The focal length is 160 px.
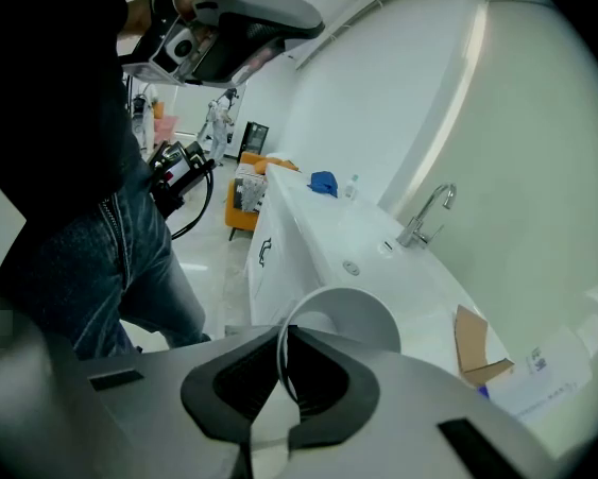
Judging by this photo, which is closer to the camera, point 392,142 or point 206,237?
point 392,142

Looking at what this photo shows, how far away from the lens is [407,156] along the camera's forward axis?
2.036ft

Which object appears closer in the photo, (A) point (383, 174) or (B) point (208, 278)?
(A) point (383, 174)

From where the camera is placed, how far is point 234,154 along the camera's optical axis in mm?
3559

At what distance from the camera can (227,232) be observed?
1438 mm

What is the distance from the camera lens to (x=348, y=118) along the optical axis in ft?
3.40

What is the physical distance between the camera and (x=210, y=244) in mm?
1226

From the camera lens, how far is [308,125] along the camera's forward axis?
1.74 m

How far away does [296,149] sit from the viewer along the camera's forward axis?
6.404 feet

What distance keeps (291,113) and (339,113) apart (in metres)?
2.01

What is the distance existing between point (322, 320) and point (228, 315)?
0.94 metres

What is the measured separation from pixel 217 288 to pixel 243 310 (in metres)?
0.24

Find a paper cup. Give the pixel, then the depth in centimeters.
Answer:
(348,315), 12.3 centimeters

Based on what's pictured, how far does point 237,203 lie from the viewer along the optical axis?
1151mm

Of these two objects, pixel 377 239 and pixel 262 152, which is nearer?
pixel 377 239

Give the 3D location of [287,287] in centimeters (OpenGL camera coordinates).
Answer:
(-3.0, -12.4, -39.9)

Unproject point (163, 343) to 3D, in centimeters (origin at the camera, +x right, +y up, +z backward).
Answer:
(-69.3, -53.3, -55.1)

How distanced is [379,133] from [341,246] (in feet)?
2.34
